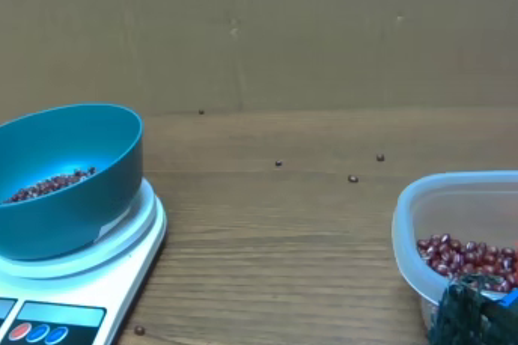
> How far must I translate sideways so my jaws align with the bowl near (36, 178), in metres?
Maybe 0.158 metres left.
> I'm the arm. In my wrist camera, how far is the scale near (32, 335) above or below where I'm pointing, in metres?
It's 0.190 metres down.
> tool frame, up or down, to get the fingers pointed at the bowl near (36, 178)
Move down.
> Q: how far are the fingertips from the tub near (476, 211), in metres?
Around 0.287 metres, I'd say.
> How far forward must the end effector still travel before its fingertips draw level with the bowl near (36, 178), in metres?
0.330 metres.
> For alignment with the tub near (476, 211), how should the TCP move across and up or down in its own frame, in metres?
The gripper should go 0.178 metres right and 0.110 metres down.
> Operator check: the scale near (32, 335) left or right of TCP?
It's left for the scale near (32, 335).
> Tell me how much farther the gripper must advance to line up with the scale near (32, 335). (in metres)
Looks like 0.166 metres.
